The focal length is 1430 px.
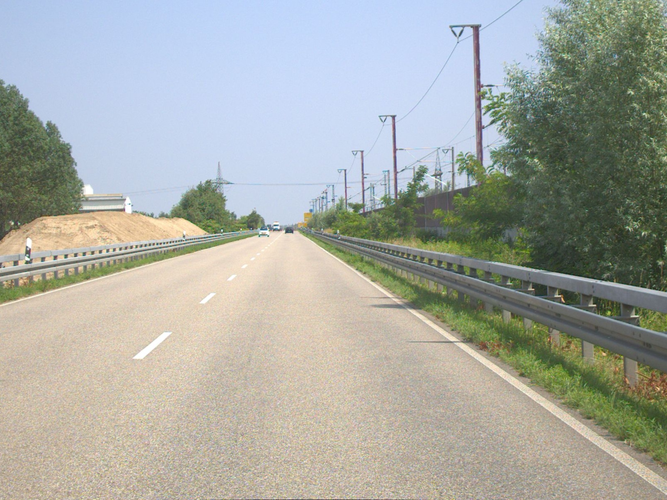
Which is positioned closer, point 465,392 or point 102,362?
point 465,392

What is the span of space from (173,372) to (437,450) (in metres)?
5.33

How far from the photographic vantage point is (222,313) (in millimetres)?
23562

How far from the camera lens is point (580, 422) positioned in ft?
36.1

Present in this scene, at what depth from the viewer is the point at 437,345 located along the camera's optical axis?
17.8 metres

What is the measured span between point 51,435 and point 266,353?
6.50 metres

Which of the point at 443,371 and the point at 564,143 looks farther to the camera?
the point at 564,143

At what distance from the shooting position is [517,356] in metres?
15.6

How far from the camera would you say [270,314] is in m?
23.5

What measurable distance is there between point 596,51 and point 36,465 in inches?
756

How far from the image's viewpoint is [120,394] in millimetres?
12586

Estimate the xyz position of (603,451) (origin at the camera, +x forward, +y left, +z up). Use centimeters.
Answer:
(954, -179, -134)

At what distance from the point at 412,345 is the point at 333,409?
599cm

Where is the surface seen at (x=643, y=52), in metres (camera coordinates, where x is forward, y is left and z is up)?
(23.28, -5.03, 3.19)

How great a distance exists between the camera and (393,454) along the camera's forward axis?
30.9 ft

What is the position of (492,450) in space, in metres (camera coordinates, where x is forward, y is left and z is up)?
(9.63, -1.07, -1.34)

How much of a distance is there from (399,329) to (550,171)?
5.86 m

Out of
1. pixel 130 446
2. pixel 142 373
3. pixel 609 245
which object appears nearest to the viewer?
pixel 130 446

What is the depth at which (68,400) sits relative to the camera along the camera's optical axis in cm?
1215

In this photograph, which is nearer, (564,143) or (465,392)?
(465,392)

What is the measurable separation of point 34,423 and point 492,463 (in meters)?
3.66

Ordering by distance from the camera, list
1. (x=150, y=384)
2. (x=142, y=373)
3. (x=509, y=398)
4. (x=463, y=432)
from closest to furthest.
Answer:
(x=463, y=432) → (x=509, y=398) → (x=150, y=384) → (x=142, y=373)

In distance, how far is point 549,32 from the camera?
998 inches
